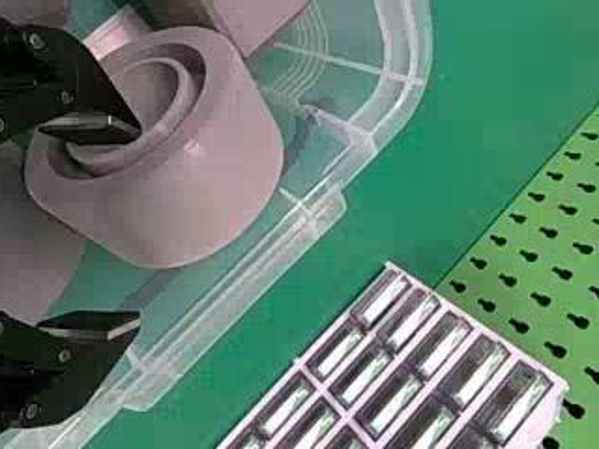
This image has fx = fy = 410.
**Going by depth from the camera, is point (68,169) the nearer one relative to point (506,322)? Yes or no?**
Yes.

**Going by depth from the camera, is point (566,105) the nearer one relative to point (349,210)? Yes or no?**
No.

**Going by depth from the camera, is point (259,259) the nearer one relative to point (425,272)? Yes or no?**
Yes.

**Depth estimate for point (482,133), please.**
0.505 metres or so.

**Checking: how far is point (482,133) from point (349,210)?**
Around 0.224 metres, point to point.

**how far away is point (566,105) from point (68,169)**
Estimated: 0.698 metres.

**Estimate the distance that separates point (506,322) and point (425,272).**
About 0.126 metres apart.

